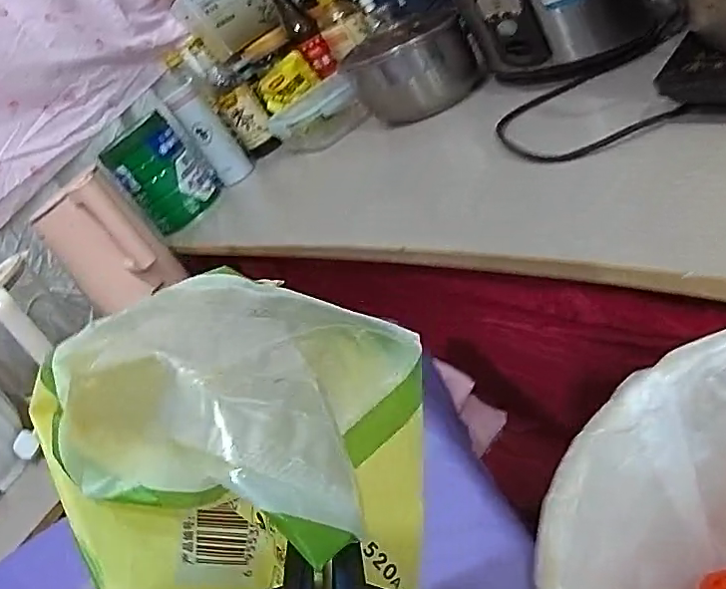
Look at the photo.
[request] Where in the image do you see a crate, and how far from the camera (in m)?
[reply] I don't see any crate in this image.
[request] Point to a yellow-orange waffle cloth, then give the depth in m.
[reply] I can't answer that: there isn't a yellow-orange waffle cloth in the photo.
[request] Find the dark red cloth and give the pixel.
[reply] (518,345)
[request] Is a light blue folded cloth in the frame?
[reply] no
[request] Please report the distance between the lens and the surface at (437,216).
[reply] 0.571 metres
